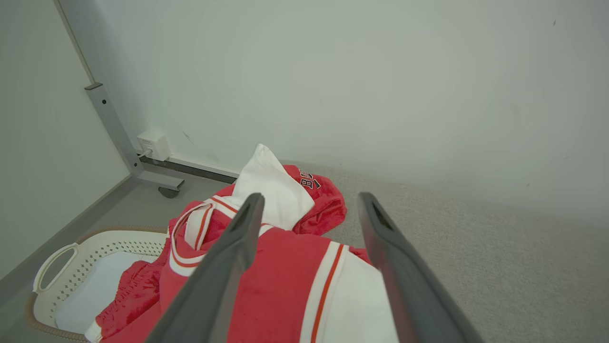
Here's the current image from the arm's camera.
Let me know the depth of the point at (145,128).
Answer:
Measured from the camera, the point at (145,128) is 849 mm away.
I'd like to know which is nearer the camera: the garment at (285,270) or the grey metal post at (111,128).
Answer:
Of the garment at (285,270) and the grey metal post at (111,128), the one in front from the camera's view is the garment.
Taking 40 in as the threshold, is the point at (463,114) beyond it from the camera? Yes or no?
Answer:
No.
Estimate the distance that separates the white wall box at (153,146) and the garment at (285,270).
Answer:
The straight-line distance between the white wall box at (153,146) and the garment at (285,270) is 828 mm.
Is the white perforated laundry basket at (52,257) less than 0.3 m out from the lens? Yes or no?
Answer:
No.
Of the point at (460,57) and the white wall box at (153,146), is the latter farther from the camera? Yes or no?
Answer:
Yes.
